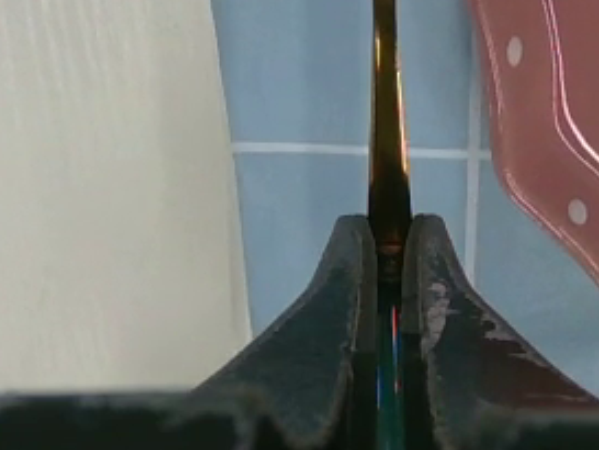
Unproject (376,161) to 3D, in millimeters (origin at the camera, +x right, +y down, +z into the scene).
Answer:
(12, -10, 135)

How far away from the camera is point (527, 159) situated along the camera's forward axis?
192 millimetres

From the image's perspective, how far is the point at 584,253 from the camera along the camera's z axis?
0.201 m

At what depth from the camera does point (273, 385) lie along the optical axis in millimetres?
83

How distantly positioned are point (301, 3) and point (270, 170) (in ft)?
0.161

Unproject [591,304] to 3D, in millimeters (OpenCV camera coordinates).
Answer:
(81, 22, 234)

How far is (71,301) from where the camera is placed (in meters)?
0.277

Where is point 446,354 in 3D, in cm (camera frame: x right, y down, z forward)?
(1.5, 1.3, 8.9)

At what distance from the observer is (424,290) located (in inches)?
4.22

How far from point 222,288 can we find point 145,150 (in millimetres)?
50

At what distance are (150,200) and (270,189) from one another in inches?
1.40

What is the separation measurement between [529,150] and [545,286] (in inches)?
2.23

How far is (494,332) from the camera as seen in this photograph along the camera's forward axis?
94 mm

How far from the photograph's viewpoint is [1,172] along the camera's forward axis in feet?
0.817

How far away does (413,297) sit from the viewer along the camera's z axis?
0.347 feet

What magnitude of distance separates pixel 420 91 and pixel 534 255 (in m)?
0.058

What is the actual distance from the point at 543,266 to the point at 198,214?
9.6 cm

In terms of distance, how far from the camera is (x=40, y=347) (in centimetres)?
29.3
